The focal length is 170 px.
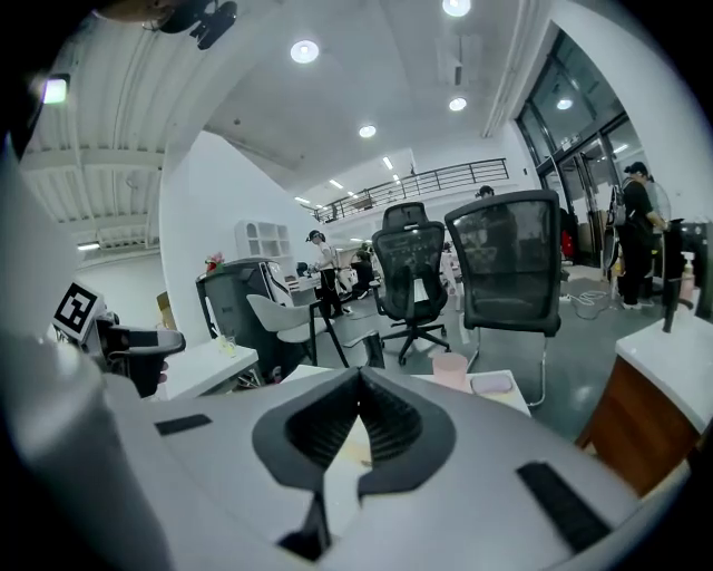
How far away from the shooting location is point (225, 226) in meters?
2.136

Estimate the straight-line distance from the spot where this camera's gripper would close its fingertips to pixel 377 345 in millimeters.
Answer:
306

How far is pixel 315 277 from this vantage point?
295.6 cm

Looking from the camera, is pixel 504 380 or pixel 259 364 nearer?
pixel 504 380

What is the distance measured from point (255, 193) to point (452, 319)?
390.0 centimetres

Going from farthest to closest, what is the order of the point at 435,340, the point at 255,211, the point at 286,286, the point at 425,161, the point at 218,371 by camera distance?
1. the point at 425,161
2. the point at 255,211
3. the point at 286,286
4. the point at 435,340
5. the point at 218,371

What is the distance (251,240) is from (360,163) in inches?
214.20

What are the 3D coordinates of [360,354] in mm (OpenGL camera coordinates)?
(-3, -651, -1552)

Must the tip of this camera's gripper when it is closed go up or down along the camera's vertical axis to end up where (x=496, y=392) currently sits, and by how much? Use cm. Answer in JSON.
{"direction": "down", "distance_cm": 18.9}

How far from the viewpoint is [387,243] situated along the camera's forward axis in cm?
109.4

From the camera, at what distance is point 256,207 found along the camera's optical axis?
270.3cm

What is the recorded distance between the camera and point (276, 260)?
286.0cm

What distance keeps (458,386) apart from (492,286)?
59.5 cm

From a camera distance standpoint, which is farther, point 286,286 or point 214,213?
point 214,213

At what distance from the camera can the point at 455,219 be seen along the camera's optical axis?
0.657 m

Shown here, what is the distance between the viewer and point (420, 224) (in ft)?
3.357

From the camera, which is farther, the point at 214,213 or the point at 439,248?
the point at 214,213

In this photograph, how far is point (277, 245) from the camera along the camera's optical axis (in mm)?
2903

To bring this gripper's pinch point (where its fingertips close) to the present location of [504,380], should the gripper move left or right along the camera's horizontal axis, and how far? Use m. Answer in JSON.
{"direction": "right", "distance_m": 0.350}

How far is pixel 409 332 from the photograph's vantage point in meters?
1.440

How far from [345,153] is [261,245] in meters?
5.400

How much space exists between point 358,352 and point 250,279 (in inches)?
46.42

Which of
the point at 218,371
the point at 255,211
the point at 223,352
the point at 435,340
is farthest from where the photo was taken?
the point at 255,211

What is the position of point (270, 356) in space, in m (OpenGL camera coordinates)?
(-0.750, -0.579, -1.236)

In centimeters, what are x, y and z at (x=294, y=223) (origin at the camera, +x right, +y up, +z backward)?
(-153.1, 146.0, -361.3)

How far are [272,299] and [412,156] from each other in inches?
271.18

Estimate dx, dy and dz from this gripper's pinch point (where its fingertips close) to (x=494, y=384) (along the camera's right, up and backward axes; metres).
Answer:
(0.322, -0.178, -0.194)
